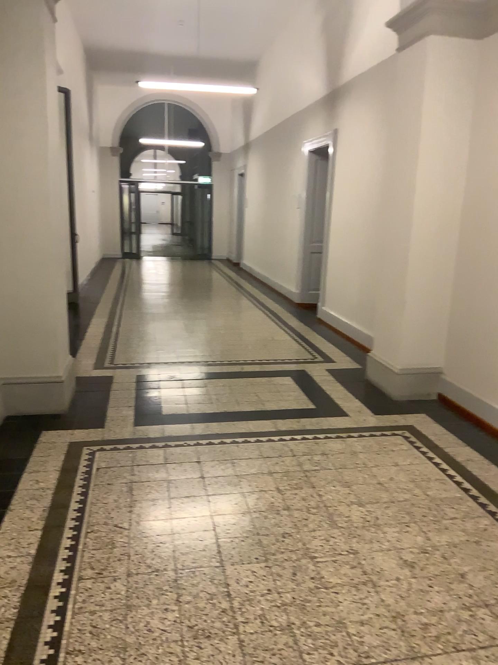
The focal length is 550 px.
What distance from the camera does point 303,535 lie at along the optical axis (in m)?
2.61

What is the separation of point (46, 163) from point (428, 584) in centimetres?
337

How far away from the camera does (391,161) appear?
15.0 ft

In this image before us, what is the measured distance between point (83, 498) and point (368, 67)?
4202mm

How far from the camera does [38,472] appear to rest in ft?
10.3

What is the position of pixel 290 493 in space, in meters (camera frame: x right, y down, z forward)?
(0.23, 0.91, 2.98)

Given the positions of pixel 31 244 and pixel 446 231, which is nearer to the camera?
pixel 31 244

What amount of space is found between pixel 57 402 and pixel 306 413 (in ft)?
6.08

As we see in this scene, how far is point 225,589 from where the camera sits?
2229 mm

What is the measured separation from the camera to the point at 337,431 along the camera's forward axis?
3848 mm

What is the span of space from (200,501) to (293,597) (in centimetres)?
83

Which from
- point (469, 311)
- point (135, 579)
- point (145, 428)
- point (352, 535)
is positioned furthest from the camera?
point (469, 311)

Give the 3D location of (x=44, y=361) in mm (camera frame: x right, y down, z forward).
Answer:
(-1491, 262, 4020)

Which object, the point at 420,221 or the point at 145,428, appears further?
the point at 420,221

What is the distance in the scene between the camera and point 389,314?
4.67 meters

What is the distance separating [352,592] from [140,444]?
176 centimetres

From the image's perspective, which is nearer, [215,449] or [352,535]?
[352,535]

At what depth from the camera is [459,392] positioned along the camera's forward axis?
424 centimetres

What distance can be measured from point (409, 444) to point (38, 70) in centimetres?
346

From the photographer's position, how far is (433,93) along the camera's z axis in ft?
13.6

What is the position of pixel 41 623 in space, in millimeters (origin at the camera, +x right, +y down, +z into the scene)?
(-757, 1091, 2014)

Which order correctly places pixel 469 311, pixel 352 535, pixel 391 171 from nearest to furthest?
pixel 352 535
pixel 469 311
pixel 391 171

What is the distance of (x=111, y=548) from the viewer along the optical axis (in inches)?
97.1
